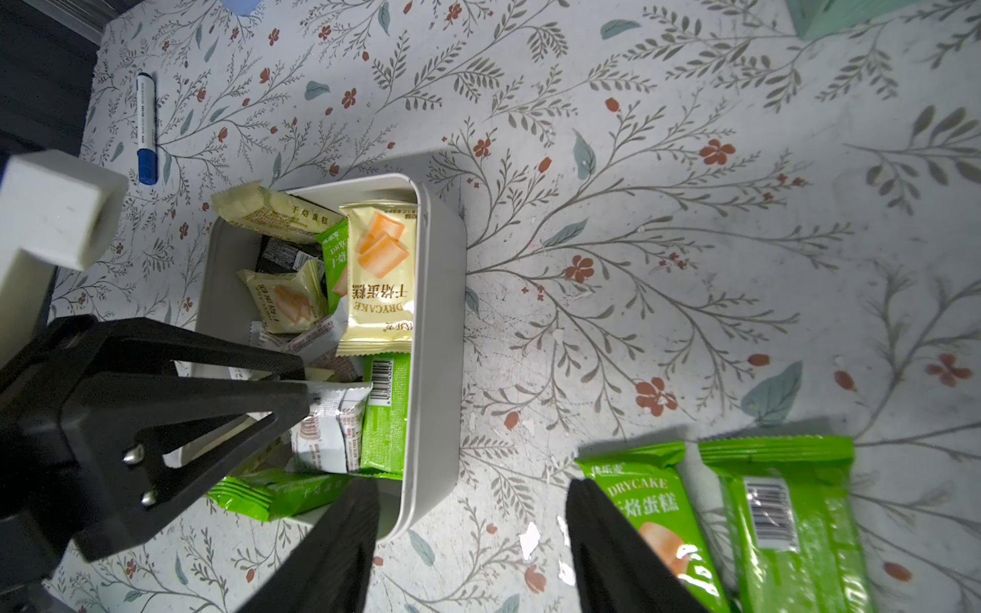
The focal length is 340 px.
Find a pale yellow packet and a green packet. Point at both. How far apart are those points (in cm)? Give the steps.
Pale yellow packet: at (379, 220), depth ≈ 19.2 cm
Green packet: at (785, 477), depth ≈ 14.9 cm
Difference in the image plane ≈ 21.9 cm
Depth difference = 19.2 − 14.9 = 4.3 cm
Straight-line distance = √(difference in the image plane² + depth difference²) = √(21.9² + 4.3²) = 22.3 cm
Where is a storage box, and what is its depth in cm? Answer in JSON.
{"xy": [226, 307], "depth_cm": 26.8}
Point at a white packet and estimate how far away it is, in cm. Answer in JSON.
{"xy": [325, 437], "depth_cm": 19.8}
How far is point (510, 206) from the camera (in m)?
0.232
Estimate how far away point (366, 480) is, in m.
0.092
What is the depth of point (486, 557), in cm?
20.5
